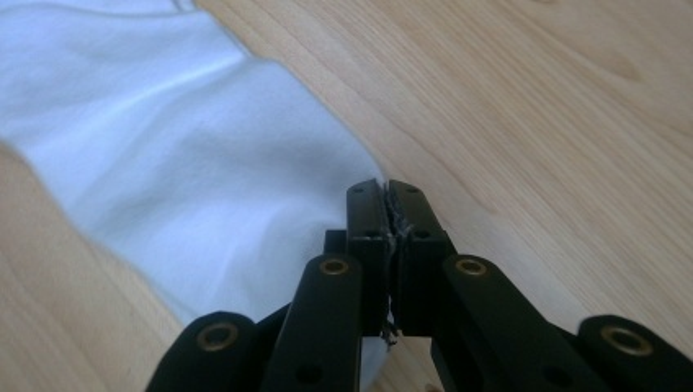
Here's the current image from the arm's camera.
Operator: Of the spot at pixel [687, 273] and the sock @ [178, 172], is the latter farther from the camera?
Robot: No.
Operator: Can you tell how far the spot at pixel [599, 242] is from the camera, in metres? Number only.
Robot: 0.138
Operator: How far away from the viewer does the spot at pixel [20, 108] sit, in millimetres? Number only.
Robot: 128
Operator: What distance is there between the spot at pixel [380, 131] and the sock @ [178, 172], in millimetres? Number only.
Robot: 74
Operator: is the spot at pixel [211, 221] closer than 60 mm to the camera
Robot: No.
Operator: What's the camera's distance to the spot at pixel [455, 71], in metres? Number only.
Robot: 0.149
